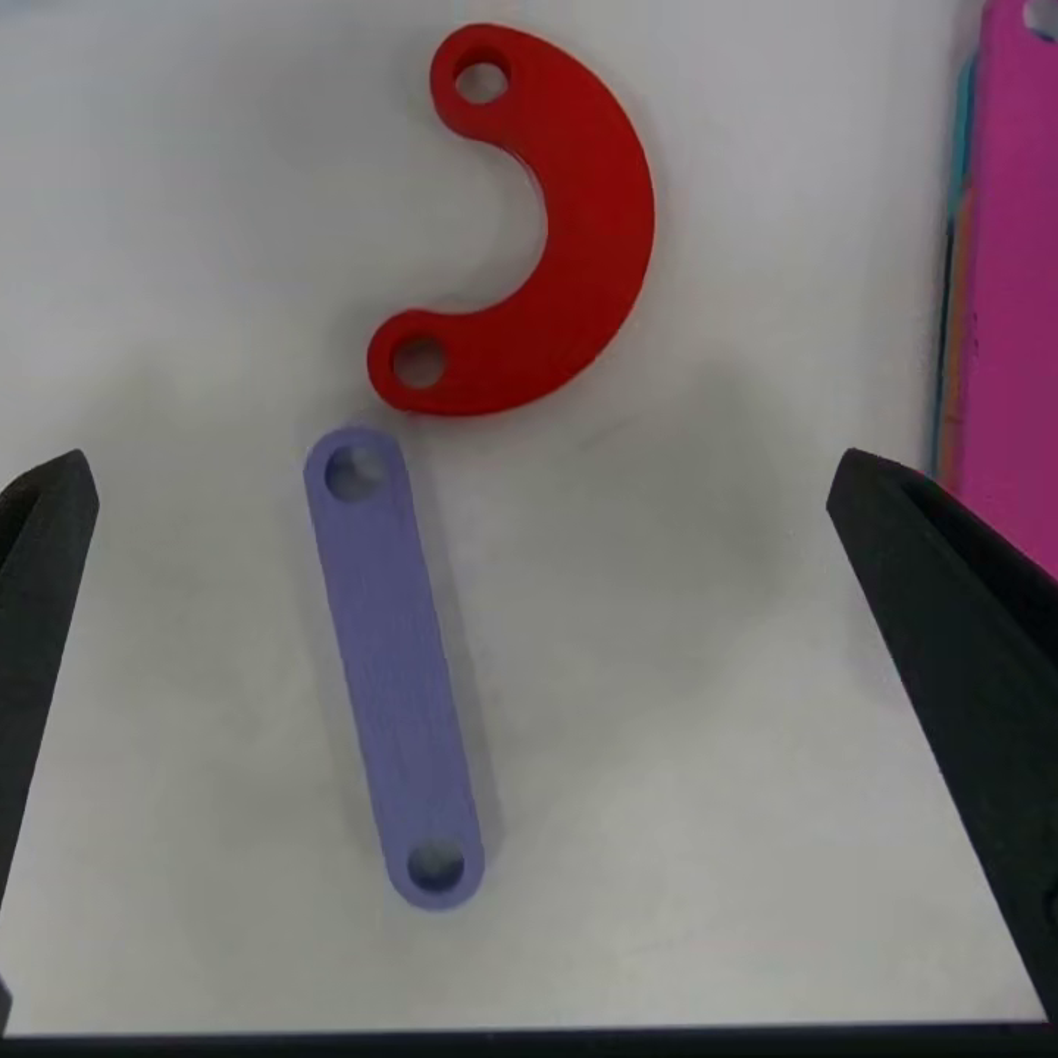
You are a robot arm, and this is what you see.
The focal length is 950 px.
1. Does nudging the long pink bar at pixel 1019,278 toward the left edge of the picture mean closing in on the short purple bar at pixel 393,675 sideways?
yes
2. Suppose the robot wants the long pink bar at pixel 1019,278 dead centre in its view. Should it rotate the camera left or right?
right
